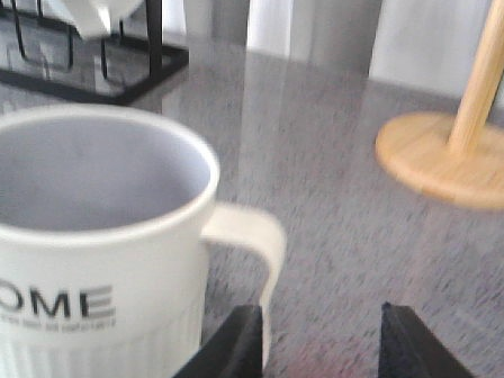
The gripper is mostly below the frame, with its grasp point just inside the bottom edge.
<question>What is the current distance between the fingertips and the wooden mug tree @ <460, 160>? No need to be exact. Reply in plain English.</question>
<answer>The gap is 32 cm.</answer>
<question>How much further along its pointing direction must the tool tip go to reach the level of the cup @ <92, 210>? No need to be exact. Reply in plain English.</question>
<answer>The cup @ <92, 210> is 11 cm ahead.</answer>
<question>Camera-to-black rack @ <113, 70> range? No need to be exact. Reply in plain English.</question>
<answer>Maybe 47 cm.</answer>
<question>How much lateral travel brings the tool tip in line with the black rack @ <113, 70>? No need to be exact. Reply in plain English.</question>
<answer>Close to 18 cm left.</answer>
<question>Determine whether the cup @ <92, 210> is positioned to the right of the gripper in the frame.</question>
<answer>No</answer>
